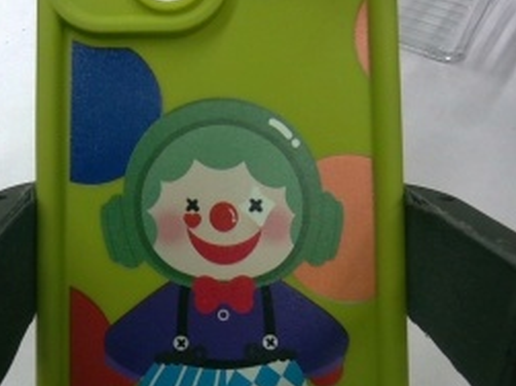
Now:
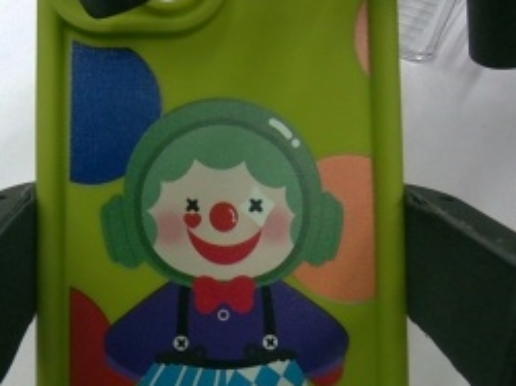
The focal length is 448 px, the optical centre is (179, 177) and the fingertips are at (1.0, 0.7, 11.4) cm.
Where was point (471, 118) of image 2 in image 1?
[502, 120]
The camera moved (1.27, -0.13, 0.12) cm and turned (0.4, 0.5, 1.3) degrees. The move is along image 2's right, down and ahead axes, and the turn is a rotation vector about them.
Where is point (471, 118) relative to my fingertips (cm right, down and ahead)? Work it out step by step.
Same point in image 1: (502, 120)
Lens distortion: small
Corrected for the turn = (502, 120) rotated by (-0.4, -0.5, -1.3) degrees = (494, 116)
Disparity in x = 494 - 471 = 23 px
Pixels from centre = 494 - 179 = 315 px
Depth = (focal length * move right - pixels from centre * move ahead) / disparity = (448 * 1.27 - 315 * 0.12) / 23 = (568.96 - 37.8) / 23 = 531.16 / 23 = 23.1 cm
Right of the camera ~ 15.3 cm
Down from the camera ~ -3.1 cm
From the fingertips = (right, down, depth) - fingertips = (15.3, -3.1, 23.1) - (1.0, 0.7, 11.4) = (14.3, -3.8, 11.7) cm
Would closing now pinch that exact spot? no
